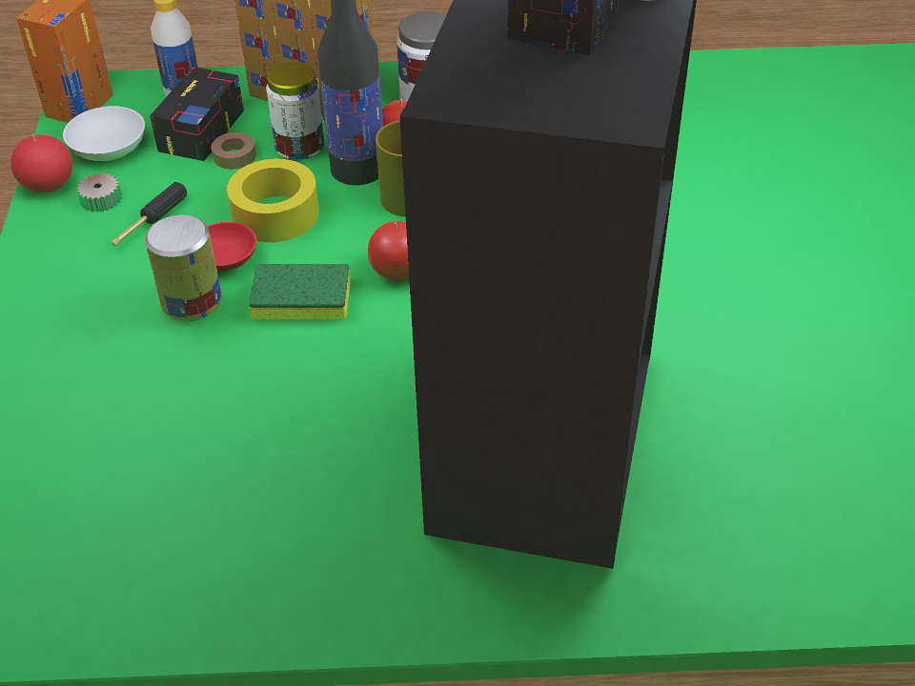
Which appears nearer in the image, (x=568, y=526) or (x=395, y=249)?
(x=568, y=526)

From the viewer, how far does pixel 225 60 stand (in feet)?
11.87

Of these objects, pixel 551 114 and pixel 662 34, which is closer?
pixel 551 114

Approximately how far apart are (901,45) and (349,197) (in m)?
0.89

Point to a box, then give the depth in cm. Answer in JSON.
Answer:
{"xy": [65, 57], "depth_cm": 173.9}

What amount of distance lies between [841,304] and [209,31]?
104.18 inches

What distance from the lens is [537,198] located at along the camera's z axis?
95.9 cm

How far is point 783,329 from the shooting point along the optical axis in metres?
1.50

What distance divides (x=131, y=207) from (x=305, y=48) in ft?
1.06

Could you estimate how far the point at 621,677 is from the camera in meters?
2.21

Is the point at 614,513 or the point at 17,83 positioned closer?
the point at 614,513

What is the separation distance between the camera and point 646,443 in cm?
137.9

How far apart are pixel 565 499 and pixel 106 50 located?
2.88m

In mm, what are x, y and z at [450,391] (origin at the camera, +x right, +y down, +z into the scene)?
(-6, 43, 1134)

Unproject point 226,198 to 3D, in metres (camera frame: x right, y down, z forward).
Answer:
(-0.308, -0.192, 1.692)

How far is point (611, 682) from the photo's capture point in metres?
2.20

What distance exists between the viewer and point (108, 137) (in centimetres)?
178.7

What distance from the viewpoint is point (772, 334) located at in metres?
1.49
